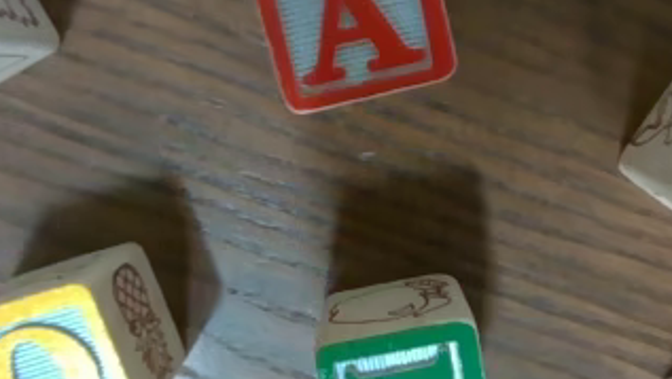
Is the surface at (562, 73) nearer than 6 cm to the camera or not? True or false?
False.
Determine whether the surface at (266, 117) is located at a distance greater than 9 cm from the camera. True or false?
True.
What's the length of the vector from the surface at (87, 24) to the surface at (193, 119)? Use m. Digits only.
0.027
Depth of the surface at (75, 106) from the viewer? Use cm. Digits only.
14.9
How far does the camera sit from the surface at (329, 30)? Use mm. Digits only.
115
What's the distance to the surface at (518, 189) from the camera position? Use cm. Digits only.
14.7
